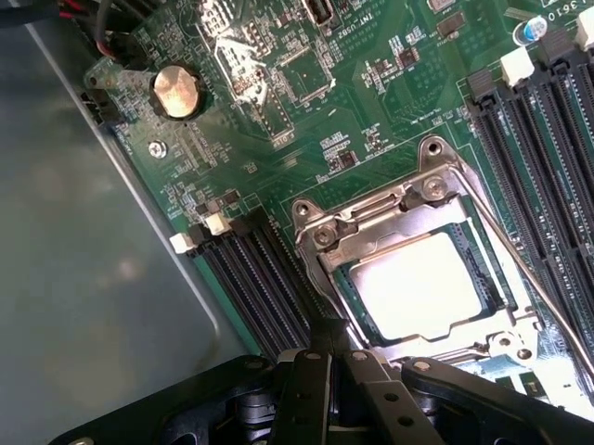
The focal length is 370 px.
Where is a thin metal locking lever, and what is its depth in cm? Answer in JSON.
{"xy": [515, 254], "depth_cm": 13.6}
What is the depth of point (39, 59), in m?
0.15
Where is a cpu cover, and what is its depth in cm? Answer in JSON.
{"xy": [384, 211], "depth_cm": 13.9}
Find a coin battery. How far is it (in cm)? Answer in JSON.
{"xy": [176, 92], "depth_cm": 14.4}
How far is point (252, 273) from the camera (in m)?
0.17
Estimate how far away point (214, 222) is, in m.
0.14
